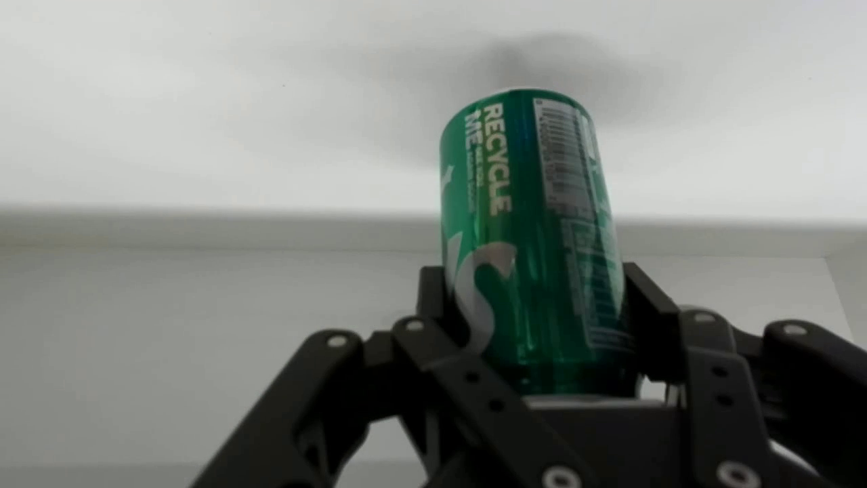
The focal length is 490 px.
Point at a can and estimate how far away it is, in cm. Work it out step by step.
Location: (529, 196)
Edge pixels: (442, 257), (615, 236)
Apparent span = √((615 - 442)² + (257 - 236)²) = 174 px
Actual span ≈ 5.3 cm
Depth = focal length · actual span / apparent span = 490 · 5.3 / 174 = 14.9 cm
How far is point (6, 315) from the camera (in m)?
0.443
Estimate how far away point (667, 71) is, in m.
0.260
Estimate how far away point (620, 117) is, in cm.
29.4
